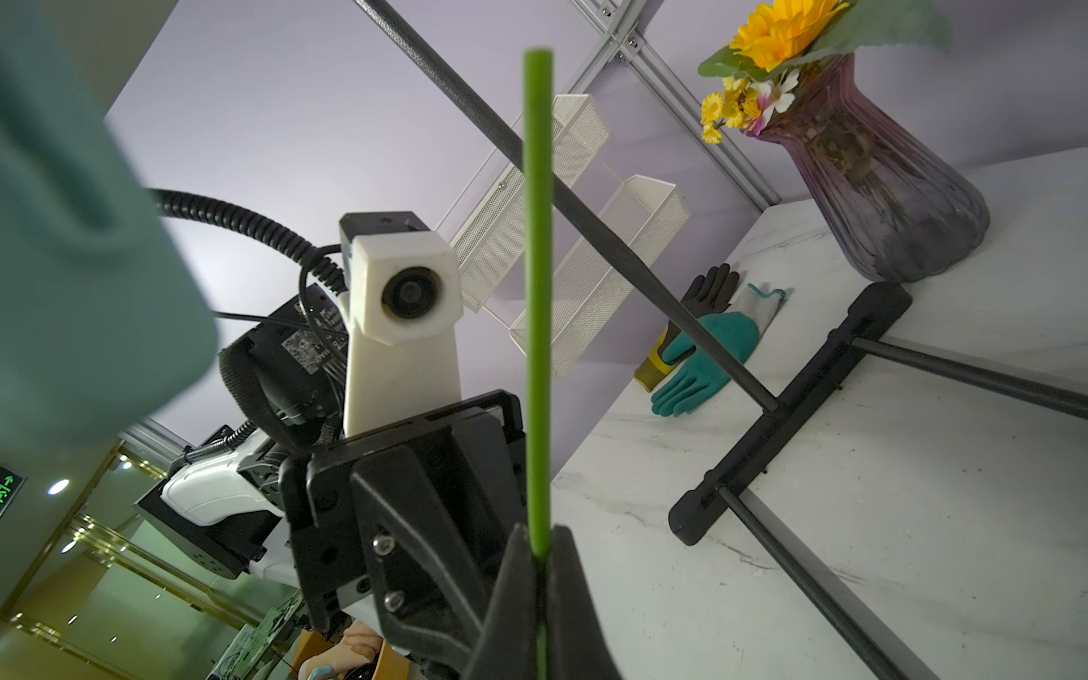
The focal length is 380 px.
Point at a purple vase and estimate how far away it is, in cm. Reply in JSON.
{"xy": [904, 211], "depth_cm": 34.4}
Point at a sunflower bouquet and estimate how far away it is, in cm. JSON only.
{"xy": [795, 34], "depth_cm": 27.1}
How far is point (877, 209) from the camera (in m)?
0.35
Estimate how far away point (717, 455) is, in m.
0.44
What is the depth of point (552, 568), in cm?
7.9
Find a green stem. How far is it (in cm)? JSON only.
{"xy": [538, 58], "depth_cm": 5.7}
